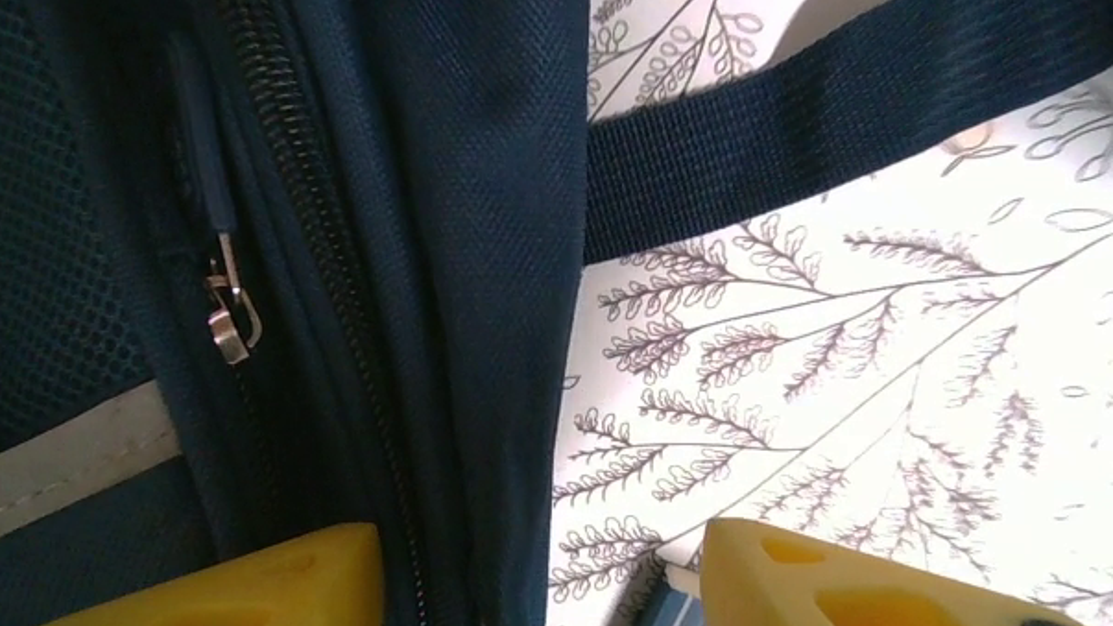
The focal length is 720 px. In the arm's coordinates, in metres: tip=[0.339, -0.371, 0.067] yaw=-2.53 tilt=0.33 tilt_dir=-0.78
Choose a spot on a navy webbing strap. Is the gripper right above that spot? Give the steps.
Navy webbing strap: pixel (1005, 30)
Going straight down, the gripper lands at: (544, 531)
Offset right in the image ~ 0.075 m
Offset up in the image ~ 0.072 m
Image right, in the arm's axes = (cos(yaw), sin(yaw)) = (cos(-2.53), sin(-2.53)) = (-0.819, -0.574)
Image up, in the arm's axes = (-sin(yaw), cos(yaw)) = (0.574, -0.819)
Move = offset right * image right + offset up * image up = 0.075 * (-0.819, -0.574) + 0.072 * (0.574, -0.819) = (-0.020, -0.102) m
New position = tip + move = (0.339, -0.371) + (-0.020, -0.102) = (0.319, -0.473) m
Length of the move = sqrt((-0.020)**2 + (-0.102)**2) = 0.104 m
Lined up (within 0.02 m)? 0.104 >= 0.02, so no
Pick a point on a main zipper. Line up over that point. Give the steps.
Main zipper: pixel (246, 12)
Going straight down, the gripper lands at: (544, 531)
Offset right in the image ~ -0.034 m
Offset up in the image ~ 0.069 m
Image right, in the arm's axes = (cos(yaw), sin(yaw)) = (cos(-2.53), sin(-2.53)) = (-0.819, -0.574)
Image up, in the arm's axes = (-sin(yaw), cos(yaw)) = (0.574, -0.819)
Move = offset right * image right + offset up * image up = -0.034 * (-0.819, -0.574) + 0.069 * (0.574, -0.819) = (0.067, -0.037) m
New position = tip + move = (0.339, -0.371) + (0.067, -0.037) = (0.406, -0.408) m
Length of the move = sqrt(0.067**2 + (-0.037)**2) = 0.077 m
Lined up already (within 0.02 m)? 0.077 >= 0.02, so no
